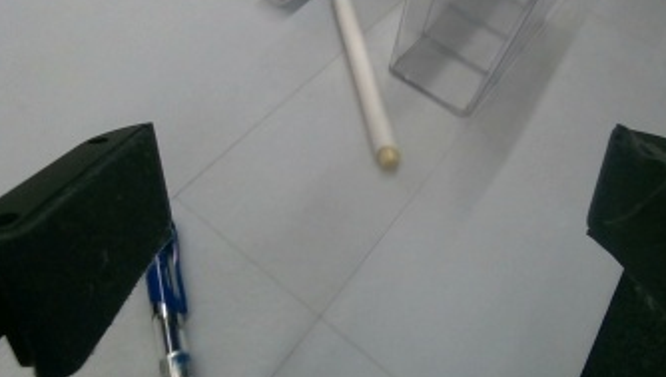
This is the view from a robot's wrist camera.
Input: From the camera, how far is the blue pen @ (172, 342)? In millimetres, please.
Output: 175 mm.
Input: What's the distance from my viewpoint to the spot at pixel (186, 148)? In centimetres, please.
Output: 22.9 cm.
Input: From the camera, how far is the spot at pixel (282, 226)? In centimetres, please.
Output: 21.1 cm.
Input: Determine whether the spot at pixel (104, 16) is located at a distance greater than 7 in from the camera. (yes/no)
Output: Yes.
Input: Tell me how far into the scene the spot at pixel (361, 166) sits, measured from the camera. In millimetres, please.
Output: 232 mm.
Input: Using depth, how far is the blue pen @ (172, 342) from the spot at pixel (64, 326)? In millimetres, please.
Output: 120 mm.
